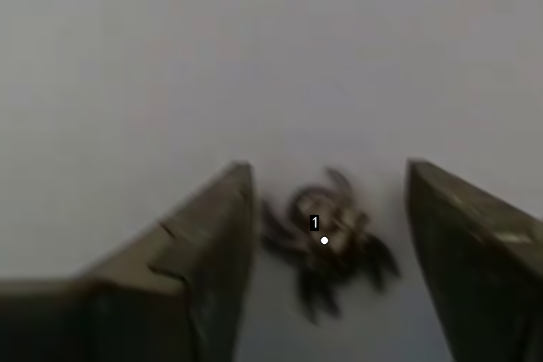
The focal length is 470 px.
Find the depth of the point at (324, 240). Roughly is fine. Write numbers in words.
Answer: eleven centimetres
